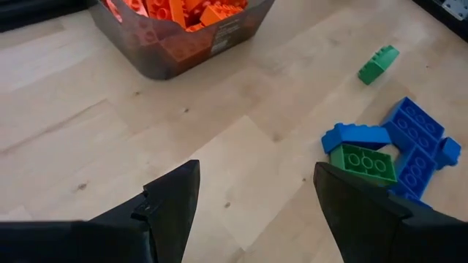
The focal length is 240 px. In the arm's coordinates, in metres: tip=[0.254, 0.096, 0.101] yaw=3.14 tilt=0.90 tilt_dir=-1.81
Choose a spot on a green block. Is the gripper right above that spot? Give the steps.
Green block: pixel (366, 163)
Where the gripper would land: (210, 219)
Gap right in the picture ~ 0.166 m
Gap up in the picture ~ 0.062 m
Picture right, in the arm's axes = (cos(yaw), sin(yaw)) = (cos(3.14), sin(3.14)) = (-1.000, 0.002)
Picture up, in the arm's axes = (-sin(yaw), cos(yaw)) = (-0.002, -1.000)
Move = gap right * picture right + gap up * picture up = 0.166 * (-1.000, 0.002) + 0.062 * (-0.002, -1.000) = (-0.166, -0.062) m
New position = tip + move = (0.254, 0.096) + (-0.166, -0.062) = (0.088, 0.034) m
Distance to move = sqrt((-0.166)**2 + (-0.062)**2) = 0.177 m
Lined up (within 0.02 m)? 0.177 >= 0.02, so no
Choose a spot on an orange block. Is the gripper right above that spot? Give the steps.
Orange block: pixel (216, 12)
Where the gripper would land: (210, 219)
Gap right in the picture ~ -0.014 m, ignoring height (the point only appears right of the landing spot because of the viewpoint)
Gap up in the picture ~ 0.202 m
Picture right, in the arm's axes = (cos(yaw), sin(yaw)) = (cos(3.14), sin(3.14)) = (-1.000, 0.002)
Picture up, in the arm's axes = (-sin(yaw), cos(yaw)) = (-0.002, -1.000)
Move = gap right * picture right + gap up * picture up = -0.014 * (-1.000, 0.002) + 0.202 * (-0.002, -1.000) = (0.014, -0.202) m
New position = tip + move = (0.254, 0.096) + (0.014, -0.202) = (0.268, -0.106) m
Distance to move = sqrt(0.014**2 + (-0.202)**2) = 0.202 m
Lined up (within 0.02 m)? 0.202 >= 0.02, so no
